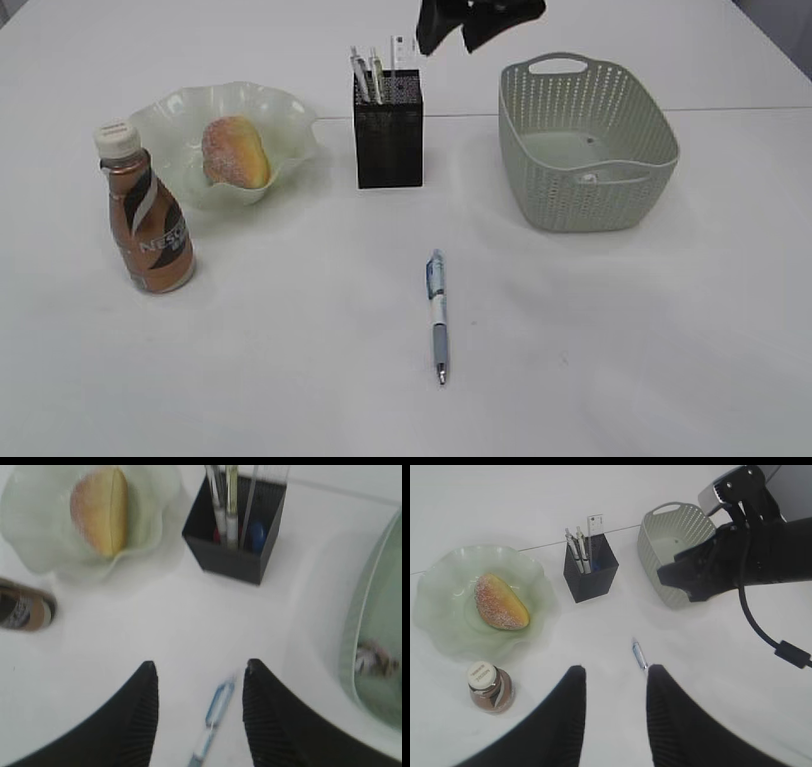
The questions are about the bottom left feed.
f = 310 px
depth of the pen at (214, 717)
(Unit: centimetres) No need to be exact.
~33 centimetres
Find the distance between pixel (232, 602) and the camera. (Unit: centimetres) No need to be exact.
~35 centimetres
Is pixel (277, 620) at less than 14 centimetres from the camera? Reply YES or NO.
NO
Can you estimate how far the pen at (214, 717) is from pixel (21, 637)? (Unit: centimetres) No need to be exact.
~26 centimetres
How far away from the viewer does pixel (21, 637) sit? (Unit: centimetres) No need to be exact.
~39 centimetres
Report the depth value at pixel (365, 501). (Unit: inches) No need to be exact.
~14 inches
